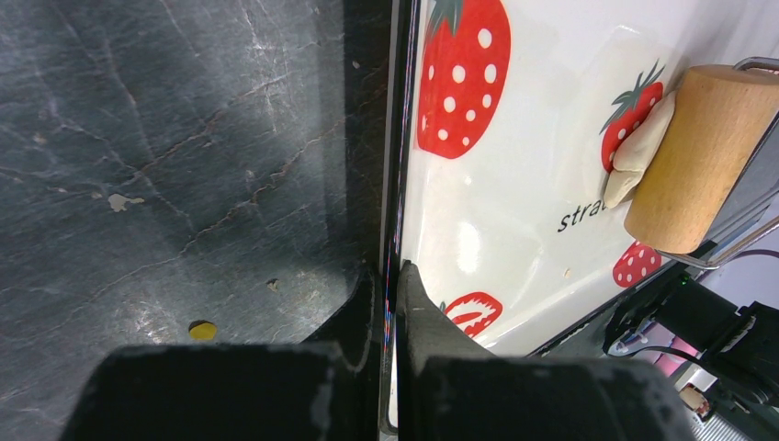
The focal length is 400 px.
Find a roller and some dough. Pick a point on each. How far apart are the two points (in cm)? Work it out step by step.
Roller: at (698, 156), depth ≈ 20.3 cm
Dough: at (638, 147), depth ≈ 20.6 cm
Difference across the image ≈ 3.0 cm
Depth difference = 20.6 − 20.3 = 0.3 cm
Straight-line distance = √(difference across the image² + depth difference²) = √(3.0² + 0.3²) = 3.0 cm
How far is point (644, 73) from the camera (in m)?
0.182
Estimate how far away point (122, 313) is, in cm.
10.5
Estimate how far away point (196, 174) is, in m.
0.095
